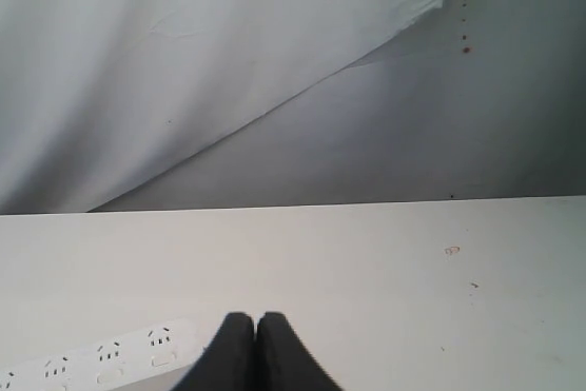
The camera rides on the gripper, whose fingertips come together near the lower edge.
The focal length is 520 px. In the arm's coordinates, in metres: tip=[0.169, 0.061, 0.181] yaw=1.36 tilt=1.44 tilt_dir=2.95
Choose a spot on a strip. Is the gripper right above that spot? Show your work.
Strip: pixel (50, 385)
Going straight down, the gripper lands: below the image
Offset right in the image: about -0.181 m
Offset up in the image: about 0.213 m
Image right, in the arm's axes = (cos(yaw), sin(yaw)) = (cos(1.36), sin(1.36)) = (0.209, 0.978)
Image up, in the arm's axes = (-sin(yaw), cos(yaw)) = (-0.978, 0.209)
Move = offset right * image right + offset up * image up = -0.181 * (0.209, 0.978) + 0.213 * (-0.978, 0.209) = (-0.246, -0.133) m
Goal = tip + move = (0.169, 0.061) + (-0.246, -0.133) = (-0.077, -0.072) m
Length of the move = sqrt((-0.246)^2 + (-0.133)^2) = 0.280 m
Lined up (within 0.02 m)? 0.280 >= 0.02, so no
